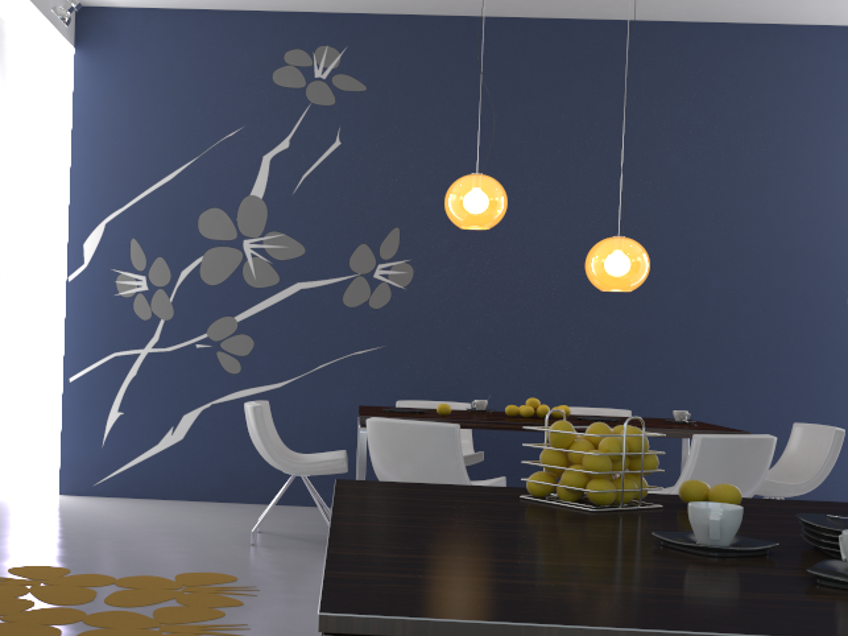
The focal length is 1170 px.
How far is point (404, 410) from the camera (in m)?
6.717
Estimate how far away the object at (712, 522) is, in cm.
176.2
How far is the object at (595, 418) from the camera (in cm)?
664.1
